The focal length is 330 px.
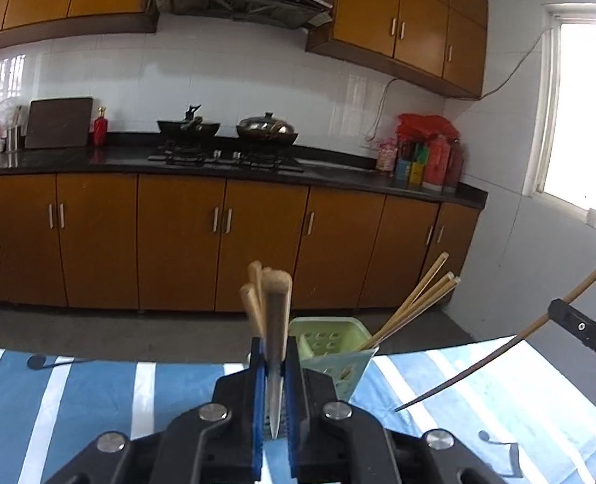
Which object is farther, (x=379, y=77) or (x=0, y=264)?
(x=379, y=77)

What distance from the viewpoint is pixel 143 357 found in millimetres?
1223

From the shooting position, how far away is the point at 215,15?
148.9cm

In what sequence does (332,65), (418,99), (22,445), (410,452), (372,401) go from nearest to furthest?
(410,452) → (22,445) → (372,401) → (332,65) → (418,99)

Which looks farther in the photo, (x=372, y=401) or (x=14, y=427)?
(x=372, y=401)

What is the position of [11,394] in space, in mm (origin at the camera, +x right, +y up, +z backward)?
(-377, -196, -277)

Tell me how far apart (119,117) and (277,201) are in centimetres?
104.4

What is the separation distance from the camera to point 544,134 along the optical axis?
1.436 meters

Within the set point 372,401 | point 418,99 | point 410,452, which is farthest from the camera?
point 418,99

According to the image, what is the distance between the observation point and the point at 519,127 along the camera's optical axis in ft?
5.051

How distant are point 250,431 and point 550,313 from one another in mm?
260

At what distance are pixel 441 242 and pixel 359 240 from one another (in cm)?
55.9

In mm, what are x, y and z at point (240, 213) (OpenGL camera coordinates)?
(-248, 126, -1413)

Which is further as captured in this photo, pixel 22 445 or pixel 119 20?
pixel 119 20

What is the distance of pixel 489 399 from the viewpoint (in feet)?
1.540

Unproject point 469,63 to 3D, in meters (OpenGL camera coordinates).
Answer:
(1.102, 1.149, -1.681)

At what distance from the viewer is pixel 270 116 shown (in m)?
1.535

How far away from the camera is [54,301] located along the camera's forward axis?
1.268 metres

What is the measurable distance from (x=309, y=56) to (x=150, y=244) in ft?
4.567

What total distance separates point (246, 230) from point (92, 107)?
3.726 feet

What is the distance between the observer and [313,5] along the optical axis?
1265 mm

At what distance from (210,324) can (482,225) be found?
66.16 inches

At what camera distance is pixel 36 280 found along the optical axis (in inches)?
47.24
